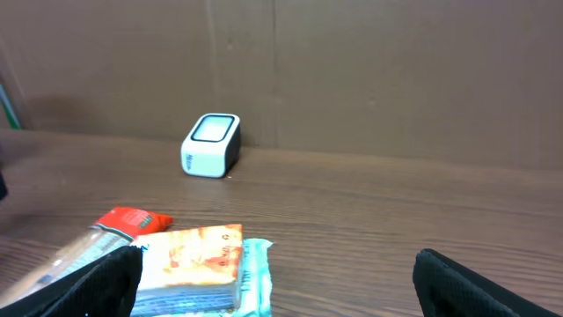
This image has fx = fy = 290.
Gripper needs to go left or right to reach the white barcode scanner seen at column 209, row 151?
Left

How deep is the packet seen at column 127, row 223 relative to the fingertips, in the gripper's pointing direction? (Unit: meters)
0.222m

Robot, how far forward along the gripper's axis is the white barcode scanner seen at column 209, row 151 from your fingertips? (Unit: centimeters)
40.2cm

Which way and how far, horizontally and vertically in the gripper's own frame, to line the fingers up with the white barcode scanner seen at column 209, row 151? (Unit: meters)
0.128m left; 0.133m down

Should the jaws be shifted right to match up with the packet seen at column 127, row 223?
No

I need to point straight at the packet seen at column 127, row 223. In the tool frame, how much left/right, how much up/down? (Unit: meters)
0.195m left; 0.156m down

